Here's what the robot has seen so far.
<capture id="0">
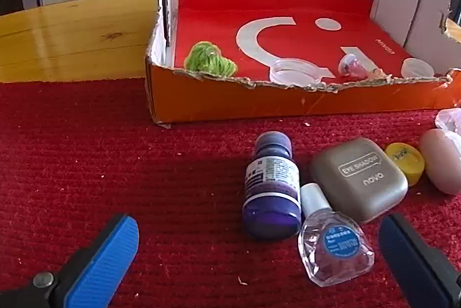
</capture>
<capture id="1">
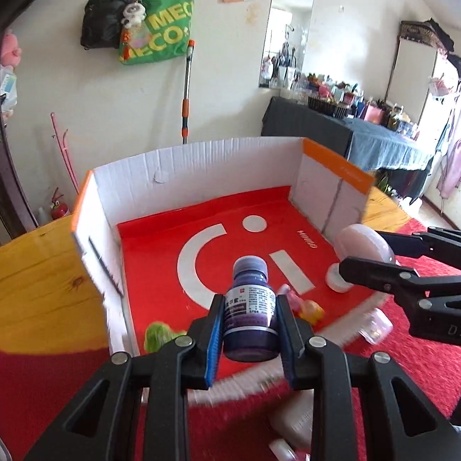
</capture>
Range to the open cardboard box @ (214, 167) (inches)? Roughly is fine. about 11 inches
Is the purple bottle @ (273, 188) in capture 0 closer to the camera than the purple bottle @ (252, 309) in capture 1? no
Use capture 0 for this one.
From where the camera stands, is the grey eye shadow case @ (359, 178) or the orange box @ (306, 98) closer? the grey eye shadow case
